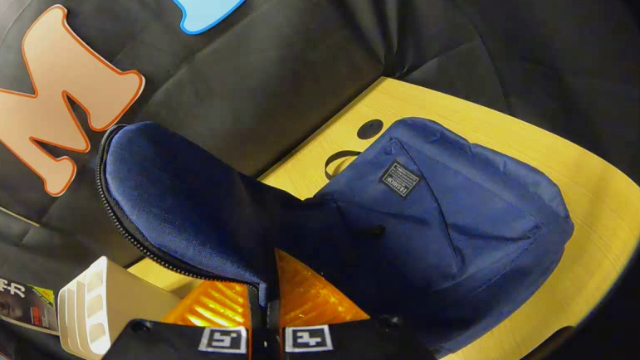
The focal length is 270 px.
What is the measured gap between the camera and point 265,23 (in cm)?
43.6

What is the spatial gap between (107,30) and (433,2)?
0.811 meters

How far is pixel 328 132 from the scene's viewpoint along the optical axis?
604 mm

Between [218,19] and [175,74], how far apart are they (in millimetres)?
151

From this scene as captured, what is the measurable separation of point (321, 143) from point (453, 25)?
57.4cm

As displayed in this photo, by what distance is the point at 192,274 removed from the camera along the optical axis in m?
0.094

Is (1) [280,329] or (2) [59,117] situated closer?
(1) [280,329]

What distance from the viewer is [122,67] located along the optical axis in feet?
1.165

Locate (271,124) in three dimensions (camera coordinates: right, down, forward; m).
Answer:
(-0.104, -0.136, 0.552)

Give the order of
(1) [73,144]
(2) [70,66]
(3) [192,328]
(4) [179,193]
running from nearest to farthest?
(3) [192,328]
(4) [179,193]
(2) [70,66]
(1) [73,144]

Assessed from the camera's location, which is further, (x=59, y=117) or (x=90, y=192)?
(x=90, y=192)

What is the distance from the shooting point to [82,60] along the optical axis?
30.2 cm

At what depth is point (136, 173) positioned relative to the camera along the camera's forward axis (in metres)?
0.091

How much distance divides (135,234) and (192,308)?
40 millimetres

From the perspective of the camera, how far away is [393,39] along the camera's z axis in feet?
1.908

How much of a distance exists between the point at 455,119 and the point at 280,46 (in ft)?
1.239

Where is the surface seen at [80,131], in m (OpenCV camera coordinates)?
(-0.476, -0.093, 0.368)

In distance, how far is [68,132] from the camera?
35.2 centimetres

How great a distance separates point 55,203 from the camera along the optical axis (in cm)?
42.0

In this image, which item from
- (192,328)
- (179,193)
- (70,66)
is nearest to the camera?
(192,328)

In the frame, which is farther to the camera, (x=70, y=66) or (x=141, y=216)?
(x=70, y=66)

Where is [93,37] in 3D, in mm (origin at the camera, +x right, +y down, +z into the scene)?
(-417, -294, 292)

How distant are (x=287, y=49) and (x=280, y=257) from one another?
49.5cm
